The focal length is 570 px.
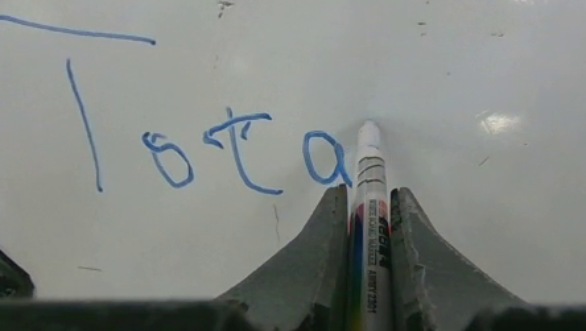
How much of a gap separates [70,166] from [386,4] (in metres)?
0.150

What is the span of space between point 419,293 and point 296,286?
18 millimetres

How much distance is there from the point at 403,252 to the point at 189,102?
5.71 inches

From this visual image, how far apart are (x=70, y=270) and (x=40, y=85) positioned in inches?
3.45

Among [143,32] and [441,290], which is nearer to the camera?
[441,290]

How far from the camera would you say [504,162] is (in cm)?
20.3

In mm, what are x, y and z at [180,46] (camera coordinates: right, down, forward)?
(-41, -45, 219)

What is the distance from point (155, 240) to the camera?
26.0cm

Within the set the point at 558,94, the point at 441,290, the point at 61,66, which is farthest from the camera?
the point at 61,66

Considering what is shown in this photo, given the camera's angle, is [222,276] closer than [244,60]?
No

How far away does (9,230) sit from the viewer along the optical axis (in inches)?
10.86

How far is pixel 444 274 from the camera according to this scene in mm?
87

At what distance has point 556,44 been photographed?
0.181 metres

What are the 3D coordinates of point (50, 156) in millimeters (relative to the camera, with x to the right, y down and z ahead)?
(-99, -4, 255)

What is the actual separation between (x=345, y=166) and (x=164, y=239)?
8.9cm

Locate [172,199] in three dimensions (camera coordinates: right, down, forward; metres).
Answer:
(-0.049, 0.014, 0.249)

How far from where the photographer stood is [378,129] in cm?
20.0

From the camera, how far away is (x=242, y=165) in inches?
9.18

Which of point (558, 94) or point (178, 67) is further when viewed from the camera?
point (178, 67)

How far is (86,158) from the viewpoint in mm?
251

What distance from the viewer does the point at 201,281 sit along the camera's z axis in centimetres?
26.4

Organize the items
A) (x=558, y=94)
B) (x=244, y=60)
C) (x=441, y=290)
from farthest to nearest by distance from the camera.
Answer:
1. (x=244, y=60)
2. (x=558, y=94)
3. (x=441, y=290)

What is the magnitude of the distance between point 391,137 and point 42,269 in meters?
0.174
